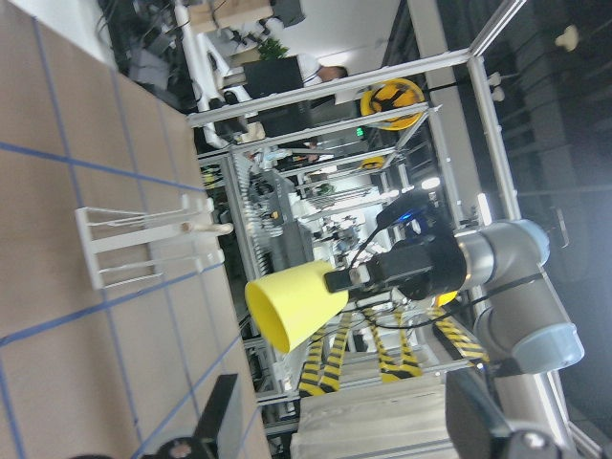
Quick one: lateral offset from the jaws to the yellow IKEA cup at 290,301, in cm? Roughly is fine. Use a full sentence.
Answer: In the left-right direction, the yellow IKEA cup at 290,301 is displaced from the claw by 3 centimeters left.
What's the depth to the yellow IKEA cup at 290,301, in cm? Roughly is fine. Use a full sentence.
Answer: From the lens, the yellow IKEA cup at 290,301 is about 43 centimeters away.
